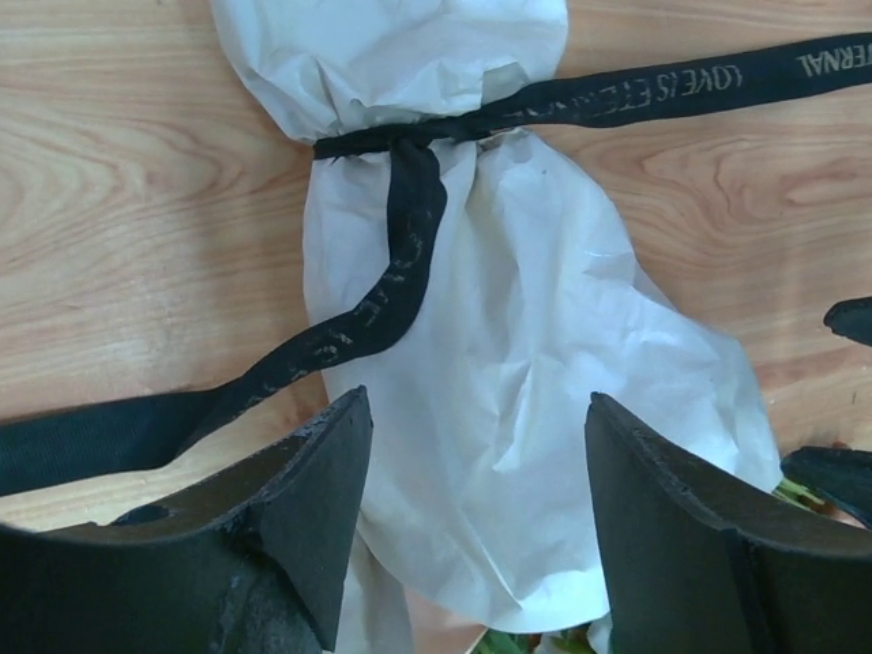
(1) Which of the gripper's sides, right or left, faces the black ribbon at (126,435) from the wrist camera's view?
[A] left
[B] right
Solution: A
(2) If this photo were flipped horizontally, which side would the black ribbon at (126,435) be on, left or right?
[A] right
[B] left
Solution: A
